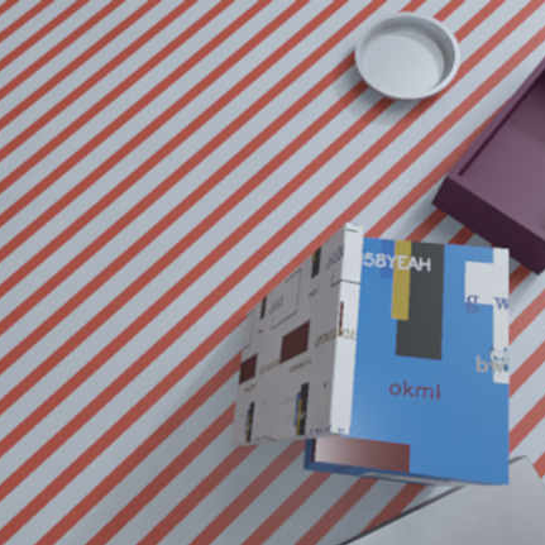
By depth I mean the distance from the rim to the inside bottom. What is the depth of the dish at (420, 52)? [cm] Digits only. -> 1
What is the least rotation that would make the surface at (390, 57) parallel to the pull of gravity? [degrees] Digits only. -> 90
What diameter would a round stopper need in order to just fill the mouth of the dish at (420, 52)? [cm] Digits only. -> 6
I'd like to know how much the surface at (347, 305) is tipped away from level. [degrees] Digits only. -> 17
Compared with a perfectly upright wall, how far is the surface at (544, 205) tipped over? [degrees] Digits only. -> 90
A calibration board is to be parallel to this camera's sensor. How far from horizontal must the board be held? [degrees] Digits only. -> 20
